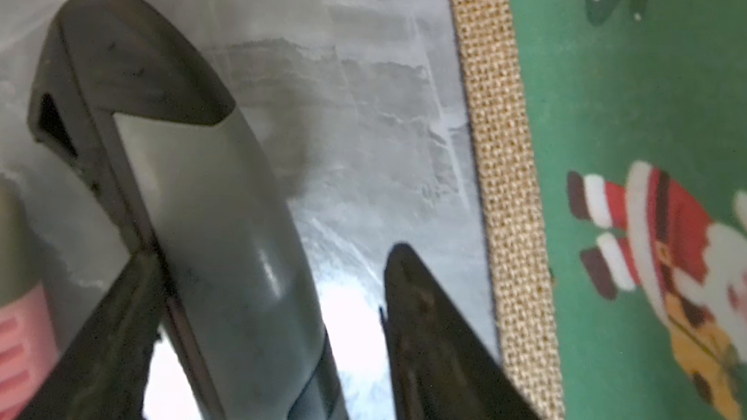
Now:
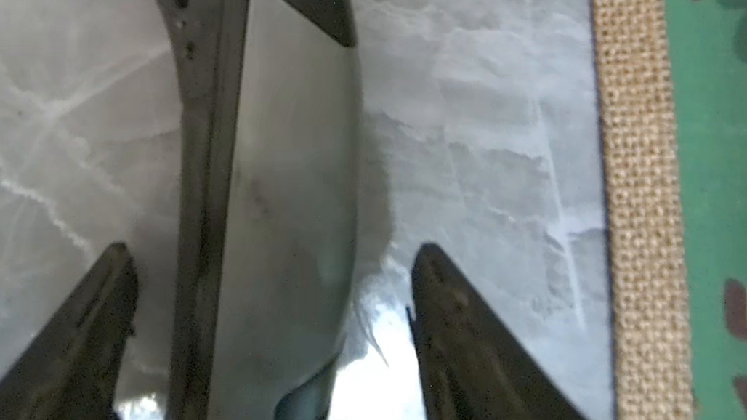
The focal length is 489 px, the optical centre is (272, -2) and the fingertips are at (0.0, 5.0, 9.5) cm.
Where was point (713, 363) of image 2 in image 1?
[564, 243]
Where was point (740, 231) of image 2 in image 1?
[573, 130]
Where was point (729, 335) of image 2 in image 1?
[573, 217]
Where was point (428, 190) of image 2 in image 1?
[326, 101]
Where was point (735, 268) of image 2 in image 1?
[572, 161]
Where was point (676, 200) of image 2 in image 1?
[523, 112]
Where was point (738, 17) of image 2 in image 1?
out of view
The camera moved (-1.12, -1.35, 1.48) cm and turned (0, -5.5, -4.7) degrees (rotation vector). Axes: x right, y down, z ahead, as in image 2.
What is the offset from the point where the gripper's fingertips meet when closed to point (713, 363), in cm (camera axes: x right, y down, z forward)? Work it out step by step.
Same point in image 1: (564, 243)
Lens distortion: small
With the camera's turn undone = (564, 243) rotated by (0, 5.5, 4.7) degrees = (609, 285)
Shift in x = 609 - 713 = -104 px
Pixels from centre = 609 - 272 = 337 px
Depth = (focal length · move right - pixels from centre · move ahead) / shift = (489 · (-1.12) - 337 · 1.48) / (-104) = (-547.68 - 498.76) / (-104) = -1046.44 / (-104) = 10.1 cm
Right of the camera ≈ 9.2 cm
Down from the camera ≈ 7.1 cm
Offset = (right, down, depth) - fingertips = (9.2, 7.1, 10.1) - (0.0, 5.0, 9.5) = (9.2, 2.1, 0.6) cm
Between the fingers? no
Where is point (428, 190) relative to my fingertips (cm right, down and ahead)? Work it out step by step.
Same point in image 1: (326, 101)
Lens distortion: small
With the camera's turn undone = (326, 101) rotated by (0, 5.5, 4.7) degrees = (365, 109)
Shift in y = 109 - 190 = -81 px
Pixels from centre = 109 - (-2) = 111 px
Depth = (focal length · move down - pixels from centre · move ahead) / shift = (489 · (-1.35) - 111 · 1.48) / (-81) = (-660.15 - 164.28) / (-81) = -824.43 / (-81) = 10.2 cm
Right of the camera ≈ 3.3 cm
Down from the camera ≈ 3.7 cm
Offset = (right, down, depth) - fingertips = (3.3, 3.7, 10.2) - (0.0, 5.0, 9.5) = (3.3, -1.3, 0.7) cm
Between the fingers? maybe
